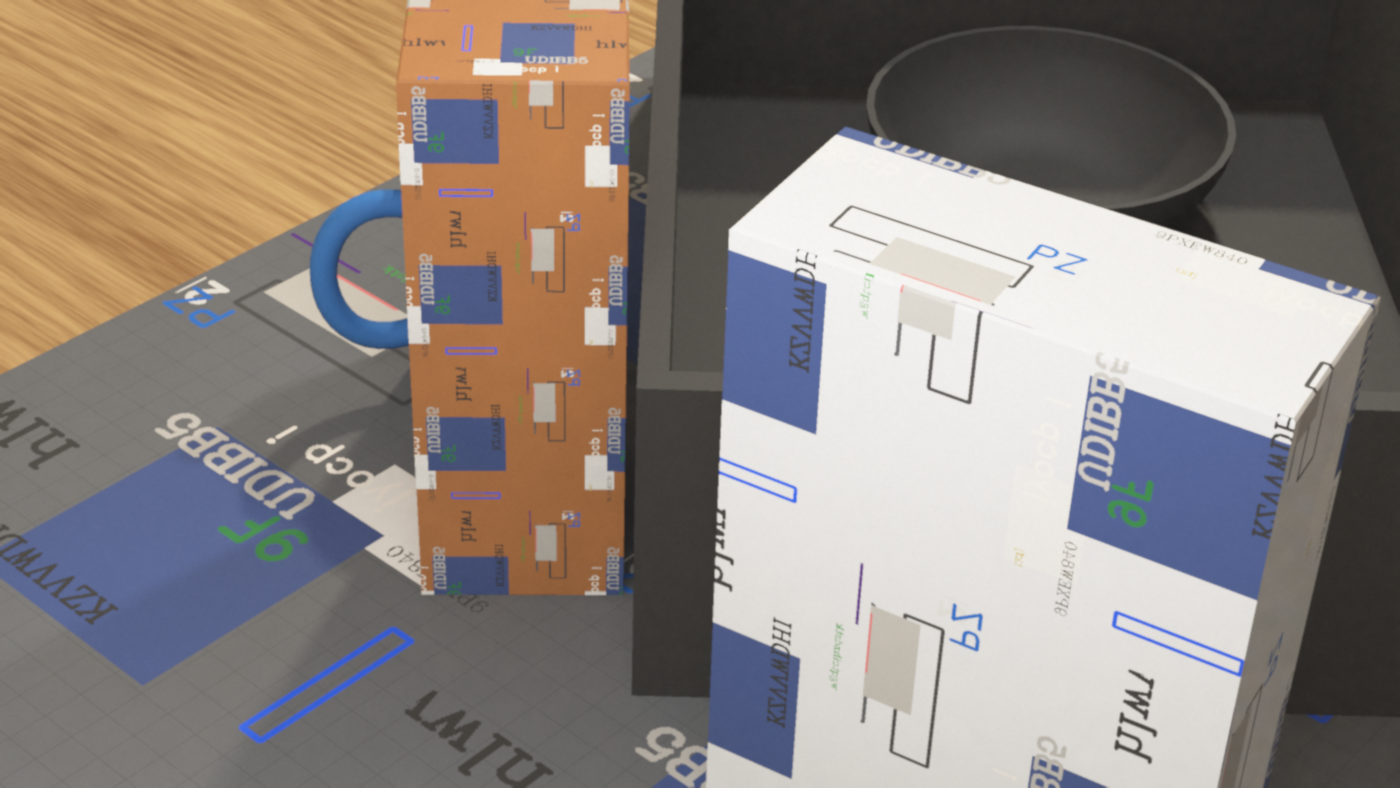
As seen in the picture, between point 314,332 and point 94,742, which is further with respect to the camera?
point 314,332

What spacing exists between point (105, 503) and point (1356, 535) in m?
0.415

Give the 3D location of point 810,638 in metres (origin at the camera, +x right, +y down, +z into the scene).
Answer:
(0.029, 0.065, 0.656)

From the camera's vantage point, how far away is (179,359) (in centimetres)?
91.5

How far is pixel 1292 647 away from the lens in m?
0.637

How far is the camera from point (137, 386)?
2.957 feet

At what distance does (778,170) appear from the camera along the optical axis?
103.1 centimetres

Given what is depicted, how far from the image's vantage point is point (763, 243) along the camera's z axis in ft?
1.949

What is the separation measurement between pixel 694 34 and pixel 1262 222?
0.845 ft

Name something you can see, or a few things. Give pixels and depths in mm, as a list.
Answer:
- box (517, 290): 741 mm

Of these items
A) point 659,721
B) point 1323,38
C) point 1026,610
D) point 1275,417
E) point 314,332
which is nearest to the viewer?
point 1275,417

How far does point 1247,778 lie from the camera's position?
2.110 feet

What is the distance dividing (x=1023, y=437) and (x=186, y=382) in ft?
1.368

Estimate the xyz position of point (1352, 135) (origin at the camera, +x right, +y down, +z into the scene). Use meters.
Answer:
(0.273, -0.108, 1.031)

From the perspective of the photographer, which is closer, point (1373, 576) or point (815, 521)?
point (815, 521)

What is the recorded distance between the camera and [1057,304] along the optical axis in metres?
0.574

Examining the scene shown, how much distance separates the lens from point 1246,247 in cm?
99.3

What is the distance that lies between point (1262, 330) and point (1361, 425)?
157 mm
